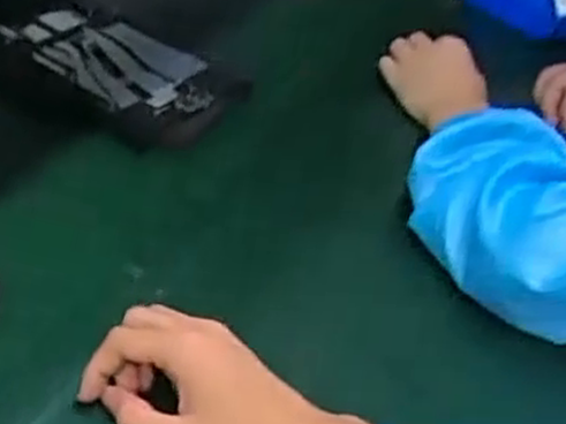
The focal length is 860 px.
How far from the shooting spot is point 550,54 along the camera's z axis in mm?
1036

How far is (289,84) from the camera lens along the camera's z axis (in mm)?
868

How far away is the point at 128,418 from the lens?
1.634 feet

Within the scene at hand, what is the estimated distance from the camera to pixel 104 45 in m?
0.859

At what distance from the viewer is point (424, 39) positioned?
0.925 m

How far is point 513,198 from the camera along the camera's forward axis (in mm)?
678

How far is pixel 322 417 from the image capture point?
519 mm
